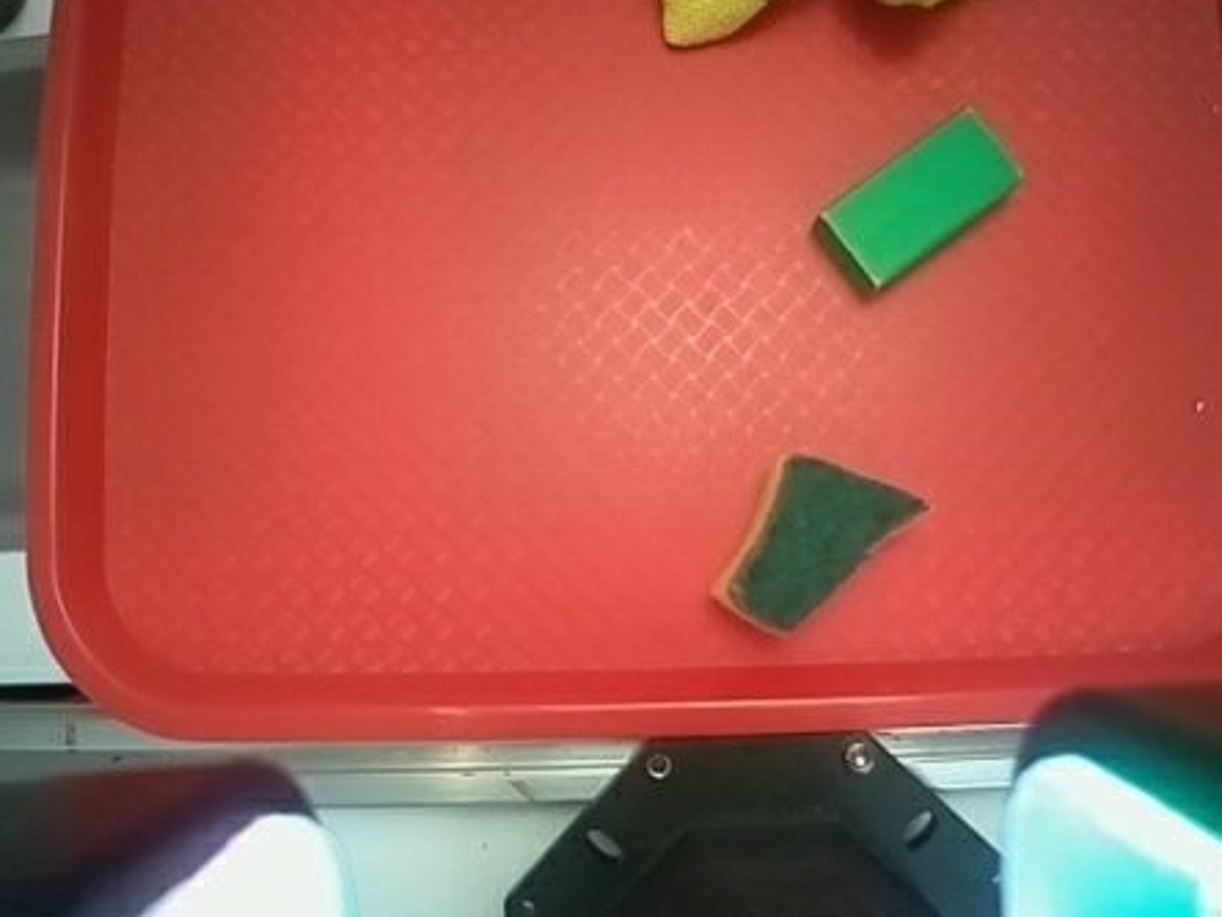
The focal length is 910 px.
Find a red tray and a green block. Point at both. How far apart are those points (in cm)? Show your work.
Red tray: pixel (348, 381), depth ≈ 29.3 cm
Green block: pixel (917, 199), depth ≈ 28.4 cm
Difference across the image ≈ 19.1 cm
Depth difference = 29.3 − 28.4 = 0.9 cm
Straight-line distance = √(difference across the image² + depth difference²) = √(19.1² + 0.9²) = 19.1 cm
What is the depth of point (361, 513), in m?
0.290
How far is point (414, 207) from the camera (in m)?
0.297
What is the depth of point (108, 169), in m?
0.294
